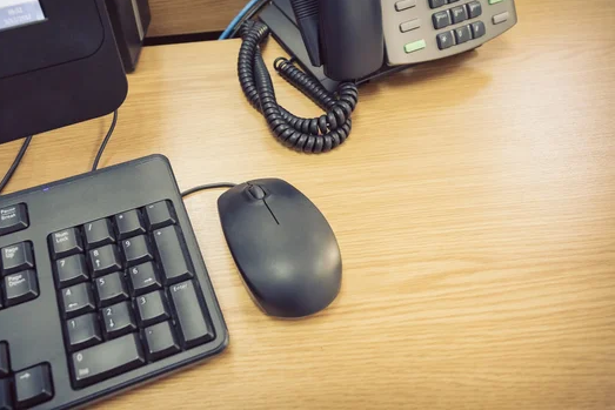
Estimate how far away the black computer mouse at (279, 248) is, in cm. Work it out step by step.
Endpoints: (251, 180), (317, 312)
True size ≈ 9.9 cm
Size in the image = √((317 − 251)² + (312 − 180)²) = 148 px
Focal length ≈ 510 px
Depth = focal length × true size / size in the image = 510 × 9.9 / 148 = 34.1 cm
